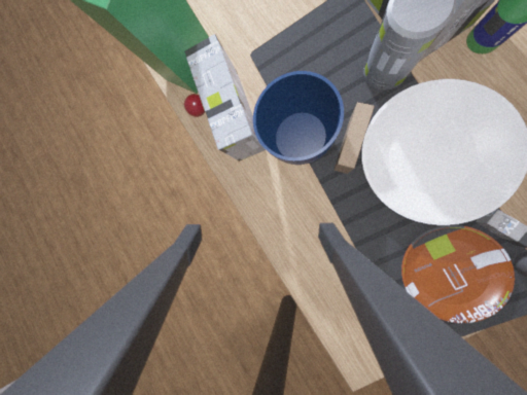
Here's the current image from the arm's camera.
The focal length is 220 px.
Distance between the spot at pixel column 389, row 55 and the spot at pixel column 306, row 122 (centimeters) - 14.0cm
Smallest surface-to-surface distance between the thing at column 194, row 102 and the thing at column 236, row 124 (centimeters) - 1.8cm
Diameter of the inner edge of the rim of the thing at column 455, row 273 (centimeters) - 13.3cm
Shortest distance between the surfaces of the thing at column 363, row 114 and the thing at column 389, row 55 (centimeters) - 5.3cm
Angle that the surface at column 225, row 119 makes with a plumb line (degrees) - 90 deg
